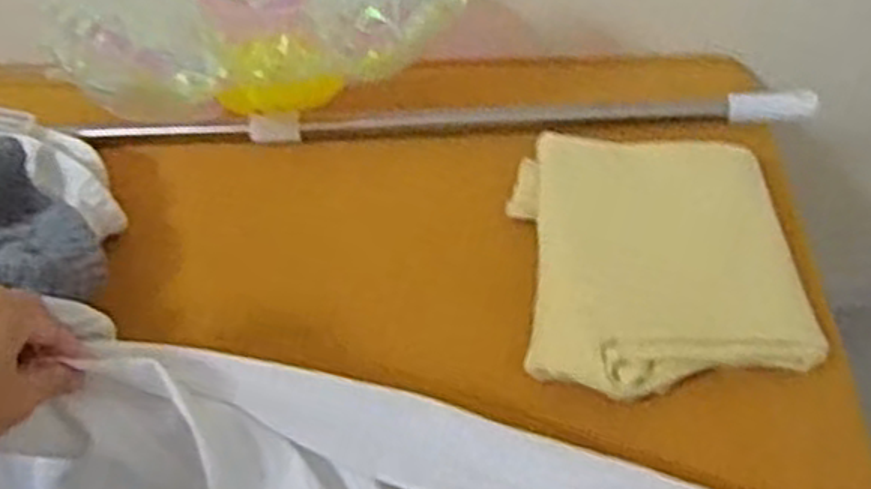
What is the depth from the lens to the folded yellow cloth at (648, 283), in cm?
73.7
